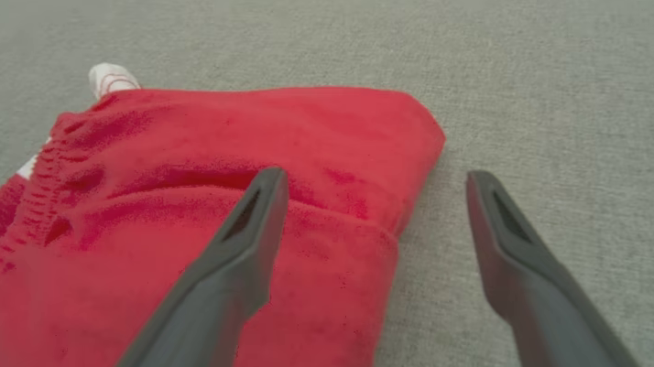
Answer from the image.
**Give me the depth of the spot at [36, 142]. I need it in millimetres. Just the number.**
246

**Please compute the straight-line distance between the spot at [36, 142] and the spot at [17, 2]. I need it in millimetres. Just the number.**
265

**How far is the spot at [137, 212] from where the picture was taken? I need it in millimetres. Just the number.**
141

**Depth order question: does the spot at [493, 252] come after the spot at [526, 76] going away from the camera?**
No.

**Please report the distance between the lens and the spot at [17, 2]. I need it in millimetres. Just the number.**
421

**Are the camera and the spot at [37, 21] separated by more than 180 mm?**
Yes.

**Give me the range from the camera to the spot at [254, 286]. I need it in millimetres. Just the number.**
86

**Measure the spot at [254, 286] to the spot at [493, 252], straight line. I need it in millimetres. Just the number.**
44

